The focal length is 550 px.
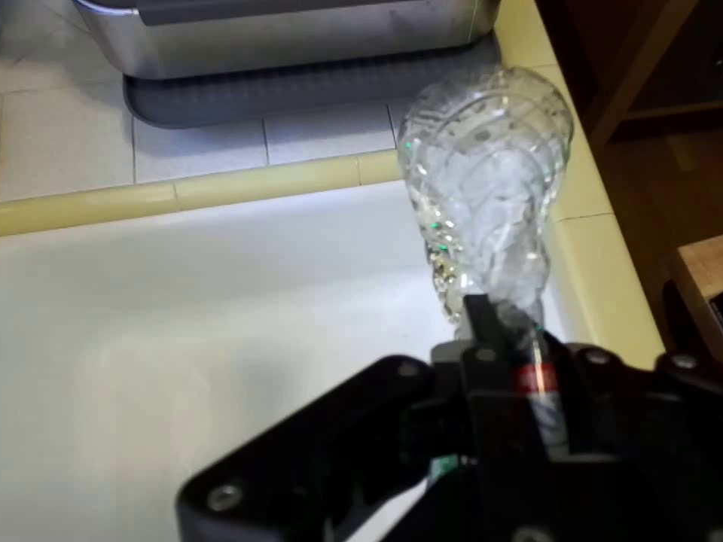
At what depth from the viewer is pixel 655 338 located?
409mm

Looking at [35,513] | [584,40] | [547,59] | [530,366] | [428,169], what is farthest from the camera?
[584,40]

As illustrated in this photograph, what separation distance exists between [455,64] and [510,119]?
0.34 m

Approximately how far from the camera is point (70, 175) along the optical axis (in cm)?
48.3

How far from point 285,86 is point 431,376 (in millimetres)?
388

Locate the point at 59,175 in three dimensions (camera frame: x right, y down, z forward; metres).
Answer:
(-0.255, -0.081, 0.484)

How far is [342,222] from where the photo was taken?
0.51 m

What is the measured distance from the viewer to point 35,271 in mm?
495

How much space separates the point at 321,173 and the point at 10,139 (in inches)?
10.67

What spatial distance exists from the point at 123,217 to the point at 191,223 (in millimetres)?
56

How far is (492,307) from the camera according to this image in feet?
0.51

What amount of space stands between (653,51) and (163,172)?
3.703 feet

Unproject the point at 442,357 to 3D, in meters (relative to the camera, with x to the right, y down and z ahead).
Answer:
(0.020, 0.022, 0.137)

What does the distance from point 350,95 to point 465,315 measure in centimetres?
34.3

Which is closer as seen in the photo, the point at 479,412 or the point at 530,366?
the point at 479,412

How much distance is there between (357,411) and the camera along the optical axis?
106 millimetres

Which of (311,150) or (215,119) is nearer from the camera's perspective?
(215,119)

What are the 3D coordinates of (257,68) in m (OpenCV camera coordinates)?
(-0.083, -0.162, 0.447)

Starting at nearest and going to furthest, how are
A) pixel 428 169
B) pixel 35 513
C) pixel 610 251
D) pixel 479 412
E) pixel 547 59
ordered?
pixel 479 412 < pixel 428 169 < pixel 610 251 < pixel 35 513 < pixel 547 59

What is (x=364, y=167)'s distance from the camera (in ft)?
1.60

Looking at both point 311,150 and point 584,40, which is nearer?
point 311,150

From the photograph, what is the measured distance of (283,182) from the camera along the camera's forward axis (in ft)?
1.60

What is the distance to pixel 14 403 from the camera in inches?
19.20
